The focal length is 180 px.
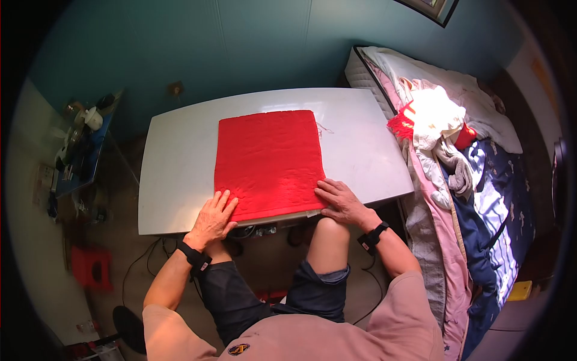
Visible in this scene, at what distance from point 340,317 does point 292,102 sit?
163.6 cm

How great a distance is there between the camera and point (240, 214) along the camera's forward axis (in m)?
0.489

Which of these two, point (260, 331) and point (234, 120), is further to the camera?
point (234, 120)

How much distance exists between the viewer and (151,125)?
0.585 m

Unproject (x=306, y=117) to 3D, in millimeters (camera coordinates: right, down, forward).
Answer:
(71, -225, 598)

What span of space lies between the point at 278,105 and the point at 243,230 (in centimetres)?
121.8

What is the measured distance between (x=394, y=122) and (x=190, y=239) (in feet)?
2.484

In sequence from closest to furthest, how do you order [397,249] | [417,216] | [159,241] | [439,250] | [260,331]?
[260,331] → [397,249] → [439,250] → [417,216] → [159,241]

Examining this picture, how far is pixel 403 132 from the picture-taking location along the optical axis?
1.742 feet

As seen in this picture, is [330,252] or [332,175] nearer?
[330,252]

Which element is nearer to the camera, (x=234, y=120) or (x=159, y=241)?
(x=234, y=120)

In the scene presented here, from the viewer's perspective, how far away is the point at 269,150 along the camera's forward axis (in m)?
0.559

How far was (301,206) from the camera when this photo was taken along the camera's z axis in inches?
19.96

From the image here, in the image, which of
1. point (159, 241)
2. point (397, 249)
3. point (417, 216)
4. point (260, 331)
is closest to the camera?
point (260, 331)

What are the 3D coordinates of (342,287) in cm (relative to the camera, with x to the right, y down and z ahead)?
(16.0, 29.4, 44.4)

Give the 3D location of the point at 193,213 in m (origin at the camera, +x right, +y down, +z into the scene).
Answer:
(-0.271, 0.086, 0.489)

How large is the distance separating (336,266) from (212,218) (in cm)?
34.9

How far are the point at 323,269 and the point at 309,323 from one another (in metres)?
0.165

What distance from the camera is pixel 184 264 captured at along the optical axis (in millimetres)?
326

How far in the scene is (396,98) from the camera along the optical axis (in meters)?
0.569

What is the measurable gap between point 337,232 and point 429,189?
35.3 cm

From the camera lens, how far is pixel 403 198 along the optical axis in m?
0.627

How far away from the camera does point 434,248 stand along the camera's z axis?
449mm
